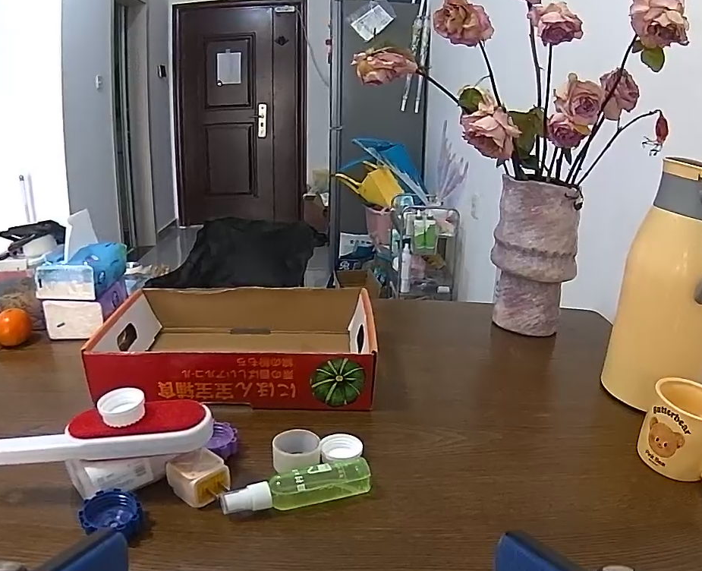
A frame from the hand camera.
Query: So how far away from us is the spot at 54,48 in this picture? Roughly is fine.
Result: Approximately 102in.
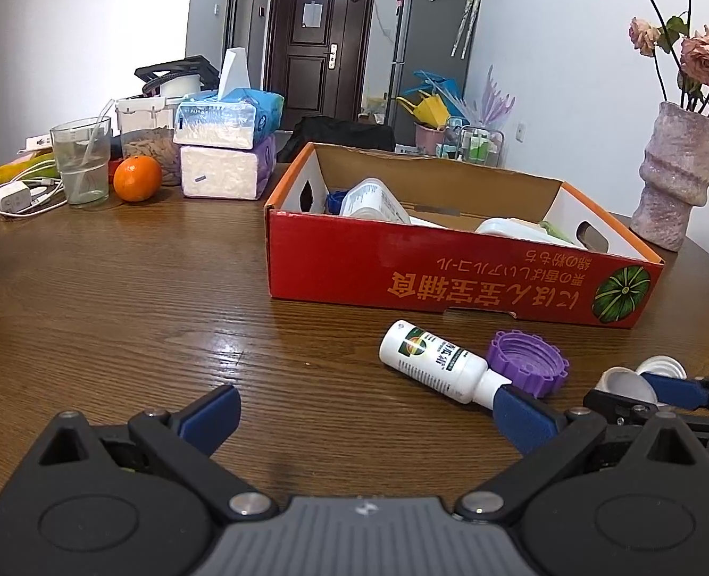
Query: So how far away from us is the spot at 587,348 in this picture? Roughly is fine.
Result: Approximately 11in.
